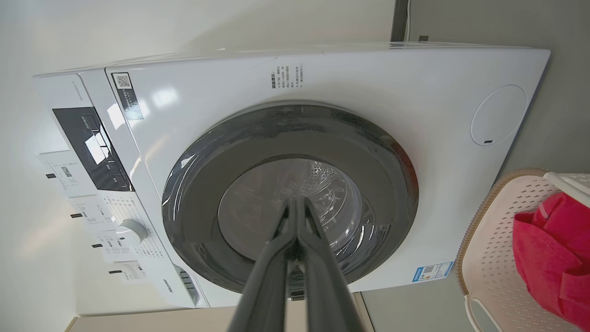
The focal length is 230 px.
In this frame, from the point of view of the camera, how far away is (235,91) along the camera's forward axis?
33.4cm

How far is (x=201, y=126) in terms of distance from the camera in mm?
357

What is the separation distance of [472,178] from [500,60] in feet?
0.69

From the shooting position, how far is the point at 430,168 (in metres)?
0.41

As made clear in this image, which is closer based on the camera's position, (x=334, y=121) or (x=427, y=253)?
(x=334, y=121)

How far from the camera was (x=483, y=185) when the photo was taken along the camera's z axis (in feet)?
1.43

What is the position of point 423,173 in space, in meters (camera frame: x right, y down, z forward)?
(0.237, 0.013, 0.415)

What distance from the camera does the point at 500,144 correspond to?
0.39 m

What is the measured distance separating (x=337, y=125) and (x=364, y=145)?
0.05 metres

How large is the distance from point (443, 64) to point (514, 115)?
16.6cm

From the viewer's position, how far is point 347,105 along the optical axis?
13.66 inches

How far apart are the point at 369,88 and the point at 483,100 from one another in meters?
0.19

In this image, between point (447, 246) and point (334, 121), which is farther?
point (447, 246)

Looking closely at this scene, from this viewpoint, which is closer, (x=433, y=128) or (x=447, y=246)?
(x=433, y=128)

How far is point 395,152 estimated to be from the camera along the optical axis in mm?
348

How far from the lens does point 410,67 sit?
1.066 ft

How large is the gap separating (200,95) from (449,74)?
14.53 inches

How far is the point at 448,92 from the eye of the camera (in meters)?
0.34

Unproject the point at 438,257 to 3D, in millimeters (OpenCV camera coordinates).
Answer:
(346, 219, 541)

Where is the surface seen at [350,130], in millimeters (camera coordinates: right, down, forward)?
(79, -51, 326)

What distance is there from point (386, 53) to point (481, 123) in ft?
0.69
